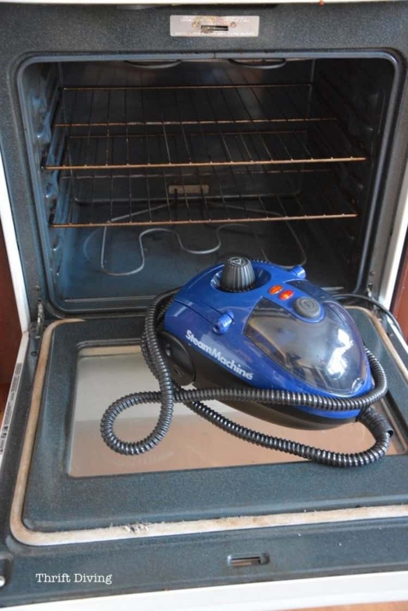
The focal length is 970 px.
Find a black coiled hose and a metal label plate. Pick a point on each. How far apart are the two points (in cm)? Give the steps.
Black coiled hose: pixel (242, 394), depth ≈ 135.0 cm
Metal label plate: pixel (214, 25), depth ≈ 135.4 cm
Difference across the image ≈ 51.8 cm
Depth difference = 135.4 - 135.0 = 0.4 cm
Straight-line distance = √(difference across the image² + depth difference²) = √(51.8² + 0.4²) = 51.8 cm
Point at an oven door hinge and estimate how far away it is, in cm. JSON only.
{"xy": [39, 320], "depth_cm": 154.4}
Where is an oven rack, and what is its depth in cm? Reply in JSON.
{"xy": [195, 128], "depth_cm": 188.9}
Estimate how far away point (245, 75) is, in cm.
181.5
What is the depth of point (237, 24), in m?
1.354
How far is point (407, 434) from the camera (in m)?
1.374
